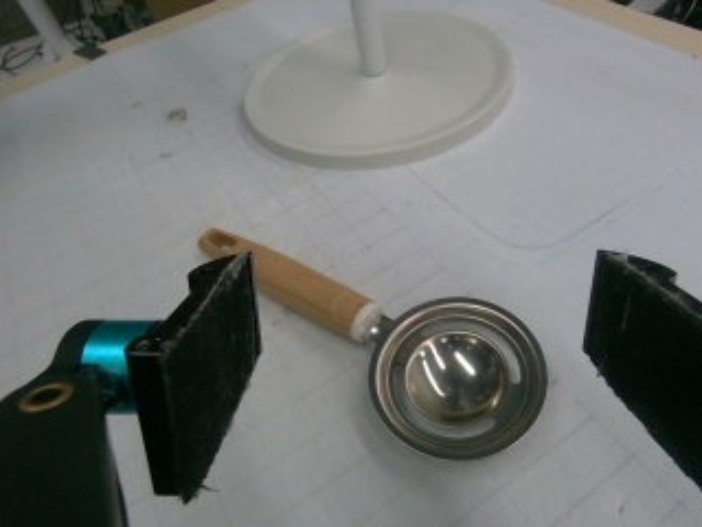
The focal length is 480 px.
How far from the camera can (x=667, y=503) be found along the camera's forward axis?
6.29 inches

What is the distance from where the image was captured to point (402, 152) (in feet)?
0.984

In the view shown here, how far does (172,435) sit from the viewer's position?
0.226 feet

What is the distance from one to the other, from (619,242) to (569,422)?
0.337ft

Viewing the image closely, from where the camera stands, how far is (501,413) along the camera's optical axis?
7.11 inches

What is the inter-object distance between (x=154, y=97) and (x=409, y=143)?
0.254m

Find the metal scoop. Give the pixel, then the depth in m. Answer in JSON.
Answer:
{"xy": [457, 376], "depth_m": 0.194}

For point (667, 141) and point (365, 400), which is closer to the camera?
point (365, 400)

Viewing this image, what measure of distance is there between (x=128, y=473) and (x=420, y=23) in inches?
15.37

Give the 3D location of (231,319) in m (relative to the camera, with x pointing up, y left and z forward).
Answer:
(-0.011, 0.022, 0.091)

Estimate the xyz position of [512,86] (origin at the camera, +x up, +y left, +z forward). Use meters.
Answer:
(0.125, -0.114, 0.331)

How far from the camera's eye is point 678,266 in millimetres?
220

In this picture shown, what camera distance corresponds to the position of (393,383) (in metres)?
0.196

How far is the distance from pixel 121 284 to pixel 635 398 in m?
0.269

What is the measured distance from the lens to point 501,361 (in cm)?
19.5

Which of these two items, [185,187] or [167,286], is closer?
[167,286]

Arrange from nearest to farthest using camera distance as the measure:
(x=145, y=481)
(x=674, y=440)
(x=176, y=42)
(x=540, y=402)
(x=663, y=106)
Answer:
(x=674, y=440) → (x=540, y=402) → (x=145, y=481) → (x=663, y=106) → (x=176, y=42)

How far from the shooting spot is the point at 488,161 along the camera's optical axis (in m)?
0.293
